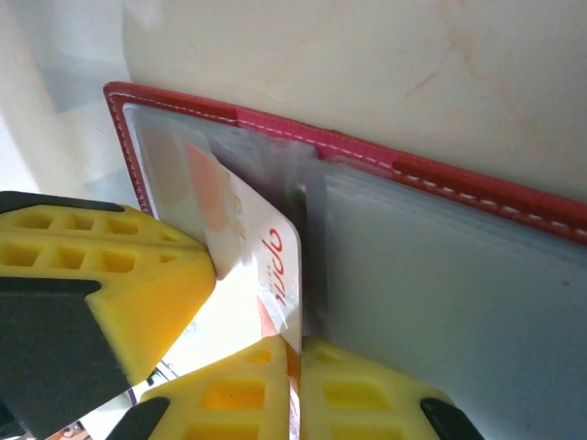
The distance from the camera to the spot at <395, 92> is 6.0 centimeters.
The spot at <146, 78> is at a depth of 10.9 centimeters.
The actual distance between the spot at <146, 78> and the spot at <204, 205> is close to 4.1 centimeters.
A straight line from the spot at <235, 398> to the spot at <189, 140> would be 6.2 centimeters long.
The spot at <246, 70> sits 8.0 centimeters from the camera.
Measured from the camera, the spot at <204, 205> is 10.6 centimeters away.
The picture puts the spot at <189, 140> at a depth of 9.7 centimeters.
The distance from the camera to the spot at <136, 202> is 16.4 centimeters.
